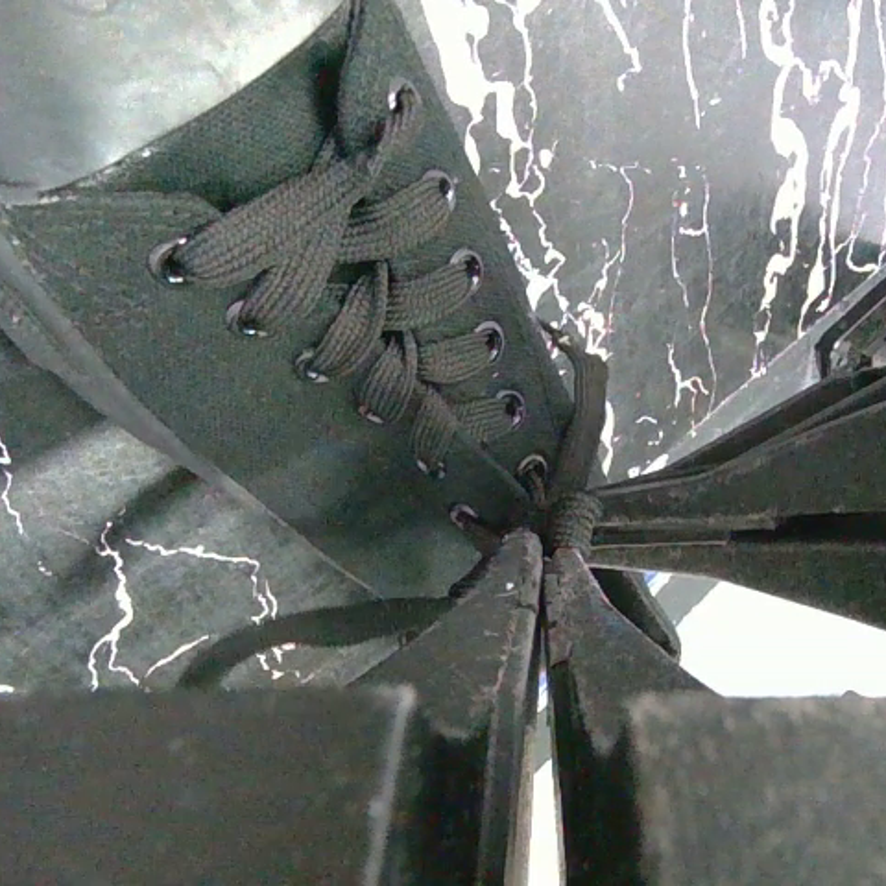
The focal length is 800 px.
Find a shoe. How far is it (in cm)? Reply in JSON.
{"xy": [189, 185], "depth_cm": 12.5}
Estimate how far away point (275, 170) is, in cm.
13.1
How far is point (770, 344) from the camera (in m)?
0.368
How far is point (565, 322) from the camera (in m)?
0.260
